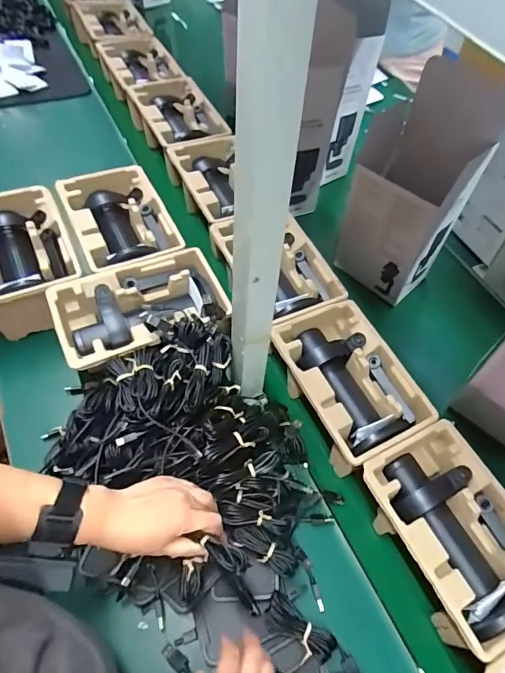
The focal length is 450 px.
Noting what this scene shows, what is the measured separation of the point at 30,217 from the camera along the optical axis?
0.765 metres

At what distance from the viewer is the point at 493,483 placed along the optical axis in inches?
21.13

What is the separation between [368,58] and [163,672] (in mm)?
993

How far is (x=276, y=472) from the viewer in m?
0.594

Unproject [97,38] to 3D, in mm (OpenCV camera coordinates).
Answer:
(-379, -744, 1150)

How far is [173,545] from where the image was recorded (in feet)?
1.553

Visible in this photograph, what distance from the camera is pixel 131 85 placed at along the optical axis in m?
0.996

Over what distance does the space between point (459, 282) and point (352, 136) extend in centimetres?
38.7

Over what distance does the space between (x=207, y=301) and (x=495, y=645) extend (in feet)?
1.677

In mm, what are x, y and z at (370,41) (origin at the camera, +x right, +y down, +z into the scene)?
(215, -532, 779)

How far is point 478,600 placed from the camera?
487 millimetres

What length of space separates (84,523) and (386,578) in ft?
1.327

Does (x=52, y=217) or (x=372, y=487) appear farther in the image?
(x=52, y=217)

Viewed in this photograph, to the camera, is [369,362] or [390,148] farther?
[390,148]

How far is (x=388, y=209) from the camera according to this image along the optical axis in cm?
68.7

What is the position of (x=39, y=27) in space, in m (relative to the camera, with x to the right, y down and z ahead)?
(-0.591, -0.875, 1.319)

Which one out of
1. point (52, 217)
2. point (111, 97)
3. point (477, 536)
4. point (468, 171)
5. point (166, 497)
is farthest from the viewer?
point (111, 97)

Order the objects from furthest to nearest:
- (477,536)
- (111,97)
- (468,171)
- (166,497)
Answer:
(111,97)
(468,171)
(477,536)
(166,497)

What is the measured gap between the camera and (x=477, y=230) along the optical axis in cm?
85.2

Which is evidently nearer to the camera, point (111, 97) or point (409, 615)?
point (409, 615)

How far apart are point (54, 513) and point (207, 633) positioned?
243mm

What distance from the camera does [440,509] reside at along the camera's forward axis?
550 mm

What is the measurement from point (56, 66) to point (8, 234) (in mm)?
728
